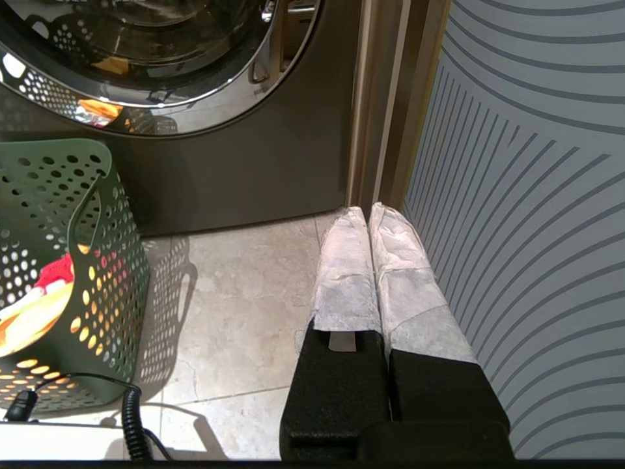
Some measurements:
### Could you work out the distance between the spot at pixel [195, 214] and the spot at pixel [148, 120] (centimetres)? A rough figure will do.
I get 26 centimetres.

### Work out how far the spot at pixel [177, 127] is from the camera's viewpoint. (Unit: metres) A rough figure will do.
0.74 metres or so.

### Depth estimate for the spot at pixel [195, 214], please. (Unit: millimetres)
Roughly 934 millimetres.

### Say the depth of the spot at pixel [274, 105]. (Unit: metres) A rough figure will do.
The depth is 0.75 metres.

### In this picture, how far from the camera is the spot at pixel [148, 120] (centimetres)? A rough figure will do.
72 centimetres.

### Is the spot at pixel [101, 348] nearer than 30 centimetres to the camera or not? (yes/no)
No.

